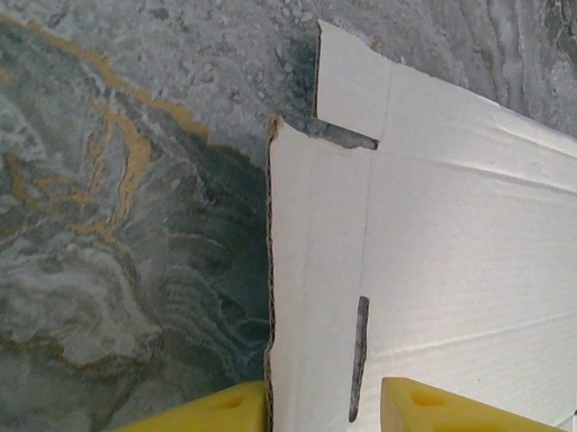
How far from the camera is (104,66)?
0.288ft

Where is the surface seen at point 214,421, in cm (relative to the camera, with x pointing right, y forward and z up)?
(-1.2, 7.1, -3.4)

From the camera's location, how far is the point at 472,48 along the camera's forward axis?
160 millimetres

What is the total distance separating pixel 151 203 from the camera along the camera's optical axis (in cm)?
9.5

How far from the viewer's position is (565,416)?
23.8cm

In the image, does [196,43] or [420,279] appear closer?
[196,43]

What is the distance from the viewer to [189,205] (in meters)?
0.100

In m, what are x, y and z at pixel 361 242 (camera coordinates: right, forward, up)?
(0.022, 0.130, -0.008)

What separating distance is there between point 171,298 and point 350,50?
3.08 inches

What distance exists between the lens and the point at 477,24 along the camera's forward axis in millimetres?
160

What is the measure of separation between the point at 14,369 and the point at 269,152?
0.221 ft

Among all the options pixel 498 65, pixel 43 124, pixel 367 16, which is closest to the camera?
pixel 43 124

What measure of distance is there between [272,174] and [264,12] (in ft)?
0.127

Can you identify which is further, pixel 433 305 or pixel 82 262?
pixel 433 305

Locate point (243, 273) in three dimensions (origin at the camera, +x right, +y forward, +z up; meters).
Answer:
(-0.011, 0.109, -0.014)

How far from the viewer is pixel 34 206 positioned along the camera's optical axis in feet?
0.270

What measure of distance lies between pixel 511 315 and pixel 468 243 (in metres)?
0.051

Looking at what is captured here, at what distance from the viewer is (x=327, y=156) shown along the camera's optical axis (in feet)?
0.394

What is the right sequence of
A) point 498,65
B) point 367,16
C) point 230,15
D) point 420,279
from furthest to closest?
point 498,65, point 420,279, point 367,16, point 230,15

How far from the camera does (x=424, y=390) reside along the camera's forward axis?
3.11 inches

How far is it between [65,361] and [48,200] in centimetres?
3.1

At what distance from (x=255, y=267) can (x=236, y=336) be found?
18 millimetres

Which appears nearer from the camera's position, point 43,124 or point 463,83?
point 43,124
